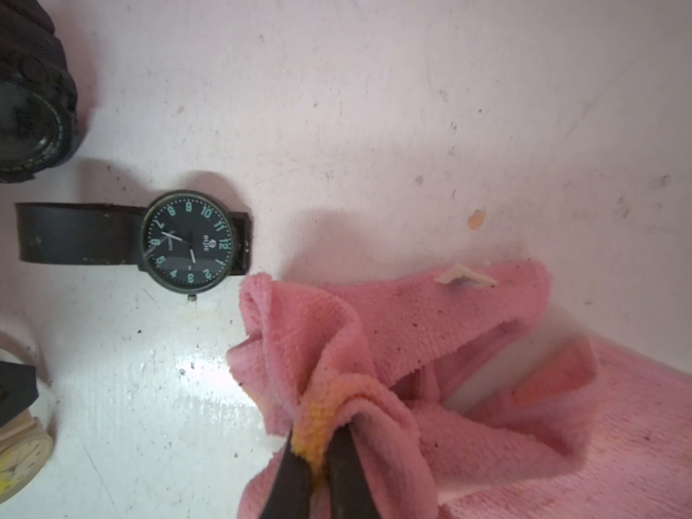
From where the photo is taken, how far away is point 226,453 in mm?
135

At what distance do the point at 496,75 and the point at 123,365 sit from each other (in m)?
0.200

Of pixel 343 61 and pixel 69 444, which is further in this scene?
pixel 69 444

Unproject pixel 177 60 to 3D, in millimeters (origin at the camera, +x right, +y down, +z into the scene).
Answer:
(-71, -78, 117)

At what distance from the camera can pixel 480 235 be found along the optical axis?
0.119 meters

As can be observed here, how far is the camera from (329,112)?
116mm

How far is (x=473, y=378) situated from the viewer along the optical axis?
123 mm

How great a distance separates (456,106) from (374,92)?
3.2cm

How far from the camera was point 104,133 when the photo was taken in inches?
4.82

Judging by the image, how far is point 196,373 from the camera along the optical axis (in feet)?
0.431

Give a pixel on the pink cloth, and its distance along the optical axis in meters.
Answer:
[438,323], 0.110 meters

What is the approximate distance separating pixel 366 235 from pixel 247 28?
0.092 m

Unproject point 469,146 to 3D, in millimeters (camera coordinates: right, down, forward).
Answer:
(47, -40, 116)

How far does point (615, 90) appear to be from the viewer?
11.2cm

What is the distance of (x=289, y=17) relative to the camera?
0.113 m

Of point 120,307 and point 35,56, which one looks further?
point 120,307

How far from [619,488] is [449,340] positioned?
8.7 centimetres
